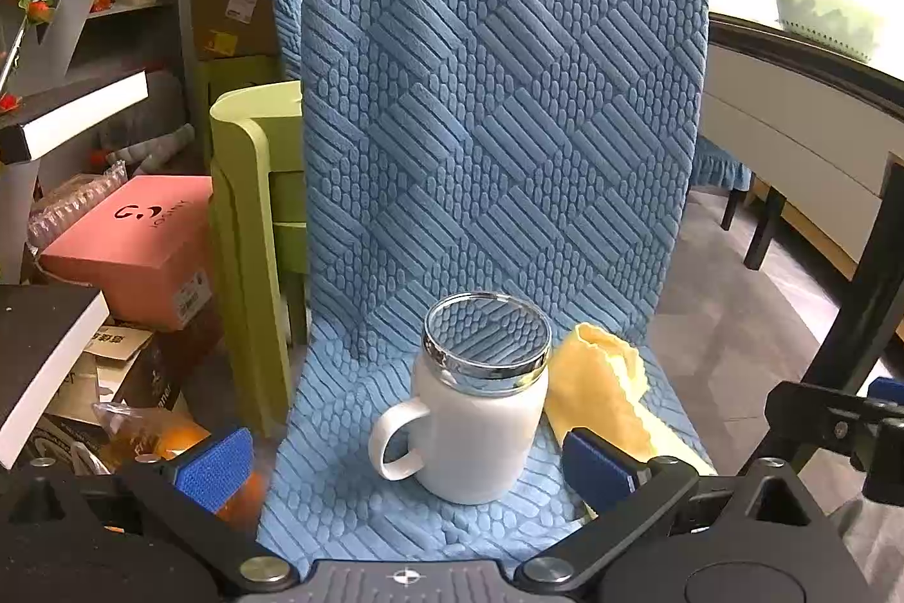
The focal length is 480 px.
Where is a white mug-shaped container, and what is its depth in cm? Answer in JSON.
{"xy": [475, 424], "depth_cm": 26.9}
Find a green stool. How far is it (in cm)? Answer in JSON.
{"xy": [257, 231], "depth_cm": 53.6}
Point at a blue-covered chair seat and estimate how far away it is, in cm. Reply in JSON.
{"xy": [347, 463], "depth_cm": 34.5}
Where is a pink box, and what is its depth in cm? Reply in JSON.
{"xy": [147, 244], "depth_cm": 66.7}
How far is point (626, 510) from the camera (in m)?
0.08
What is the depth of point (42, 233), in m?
0.69
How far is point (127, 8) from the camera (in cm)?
124.5
